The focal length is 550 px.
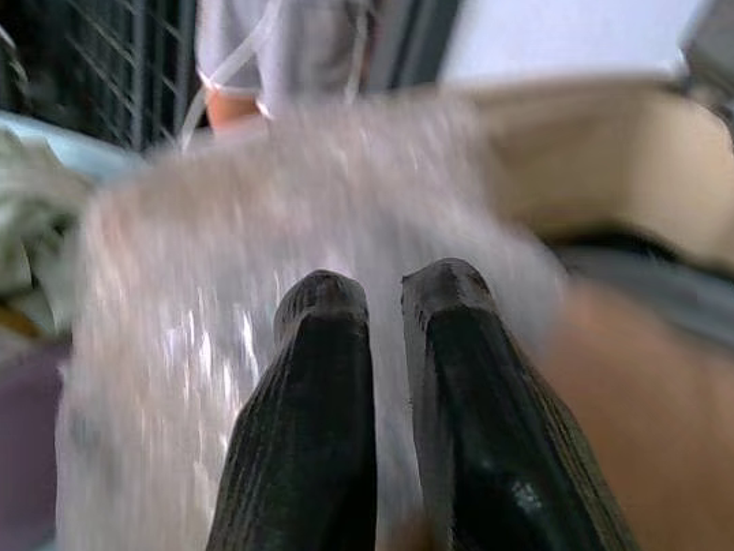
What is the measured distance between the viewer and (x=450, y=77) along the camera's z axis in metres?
0.797

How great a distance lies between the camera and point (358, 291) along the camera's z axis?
92mm

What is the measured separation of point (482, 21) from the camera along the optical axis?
742 mm

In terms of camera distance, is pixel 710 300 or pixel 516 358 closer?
pixel 516 358

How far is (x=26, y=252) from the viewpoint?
1.262 feet

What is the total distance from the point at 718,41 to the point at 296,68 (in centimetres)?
75.0

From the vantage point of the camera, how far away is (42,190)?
0.383m

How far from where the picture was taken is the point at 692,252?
40.2 cm

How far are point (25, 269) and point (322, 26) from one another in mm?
723

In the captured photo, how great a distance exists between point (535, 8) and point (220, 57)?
2.031 ft

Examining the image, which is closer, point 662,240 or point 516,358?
point 516,358

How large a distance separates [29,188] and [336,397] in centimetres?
39.6

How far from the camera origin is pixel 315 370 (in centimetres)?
6.7

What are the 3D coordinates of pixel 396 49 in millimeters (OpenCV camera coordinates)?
(42, -322, 771)

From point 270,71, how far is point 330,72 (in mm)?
121

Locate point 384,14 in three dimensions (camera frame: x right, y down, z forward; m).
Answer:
(0.025, -0.367, 0.758)

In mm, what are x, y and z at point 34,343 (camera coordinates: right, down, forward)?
(-253, 51, 415)

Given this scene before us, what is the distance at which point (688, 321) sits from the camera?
40.5 cm

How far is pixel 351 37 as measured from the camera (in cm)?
94.8

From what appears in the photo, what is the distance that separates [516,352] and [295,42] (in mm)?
1003
